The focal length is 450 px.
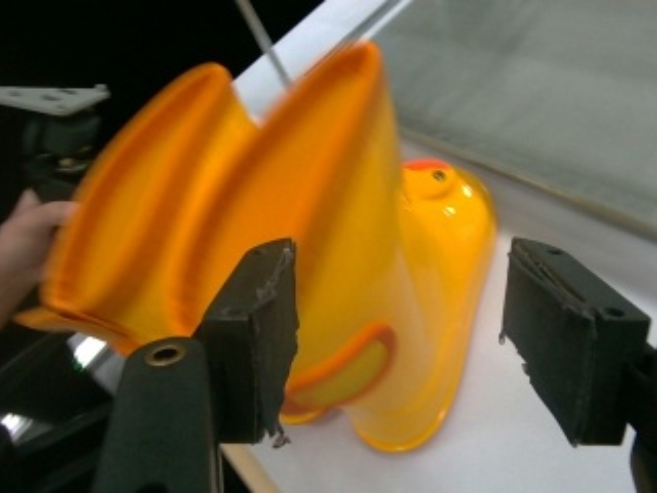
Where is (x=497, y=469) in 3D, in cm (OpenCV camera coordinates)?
(9.5, 12.4, 24.1)

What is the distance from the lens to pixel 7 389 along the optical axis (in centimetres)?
47.5

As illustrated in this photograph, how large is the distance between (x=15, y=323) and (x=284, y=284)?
0.530 metres

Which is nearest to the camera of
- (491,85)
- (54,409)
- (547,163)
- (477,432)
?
(477,432)

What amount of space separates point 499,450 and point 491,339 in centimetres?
6.6

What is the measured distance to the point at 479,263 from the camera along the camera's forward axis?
0.294m

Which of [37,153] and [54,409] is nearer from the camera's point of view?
[37,153]

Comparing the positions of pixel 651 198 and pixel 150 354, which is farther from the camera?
pixel 651 198

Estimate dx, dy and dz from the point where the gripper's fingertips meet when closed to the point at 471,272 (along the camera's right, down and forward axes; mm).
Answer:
(77, 11, 177)

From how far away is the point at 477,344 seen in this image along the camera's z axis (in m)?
0.284

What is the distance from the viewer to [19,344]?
479mm

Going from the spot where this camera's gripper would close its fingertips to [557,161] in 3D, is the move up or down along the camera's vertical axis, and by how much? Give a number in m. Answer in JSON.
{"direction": "up", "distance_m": 0.072}

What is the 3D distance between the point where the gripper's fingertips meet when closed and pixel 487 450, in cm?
19.1

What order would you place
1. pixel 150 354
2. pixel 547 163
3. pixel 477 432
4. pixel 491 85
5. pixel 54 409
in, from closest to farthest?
pixel 150 354, pixel 477 432, pixel 547 163, pixel 491 85, pixel 54 409

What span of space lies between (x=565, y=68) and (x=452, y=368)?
0.953 feet

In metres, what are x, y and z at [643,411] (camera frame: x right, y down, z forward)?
(0.049, 0.026, 0.065)

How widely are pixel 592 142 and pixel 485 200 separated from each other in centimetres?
10.0

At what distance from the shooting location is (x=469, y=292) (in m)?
0.285

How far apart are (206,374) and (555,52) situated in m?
0.445

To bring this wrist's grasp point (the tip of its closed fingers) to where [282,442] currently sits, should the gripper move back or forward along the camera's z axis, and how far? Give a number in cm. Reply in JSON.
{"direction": "forward", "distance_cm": 18.0}

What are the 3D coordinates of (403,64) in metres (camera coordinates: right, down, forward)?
(0.082, -0.196, 0.476)

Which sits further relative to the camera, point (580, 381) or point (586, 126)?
point (586, 126)

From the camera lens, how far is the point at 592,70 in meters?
0.365

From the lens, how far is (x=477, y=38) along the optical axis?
1.479 feet

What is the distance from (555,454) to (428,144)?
262 mm

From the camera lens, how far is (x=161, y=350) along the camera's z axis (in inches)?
2.83

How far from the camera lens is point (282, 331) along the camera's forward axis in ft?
0.281
